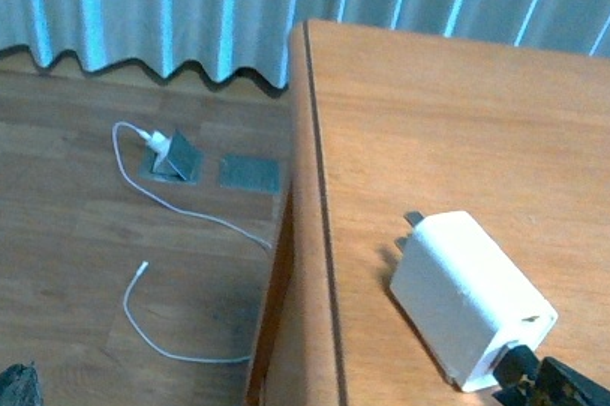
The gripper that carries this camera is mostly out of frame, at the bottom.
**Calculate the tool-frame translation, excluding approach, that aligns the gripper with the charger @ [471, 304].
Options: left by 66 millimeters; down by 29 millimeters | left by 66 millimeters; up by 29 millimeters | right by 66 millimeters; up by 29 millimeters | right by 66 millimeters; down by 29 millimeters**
right by 66 millimeters; down by 29 millimeters

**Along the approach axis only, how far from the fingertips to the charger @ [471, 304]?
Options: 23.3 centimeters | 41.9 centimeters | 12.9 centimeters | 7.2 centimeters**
7.2 centimeters

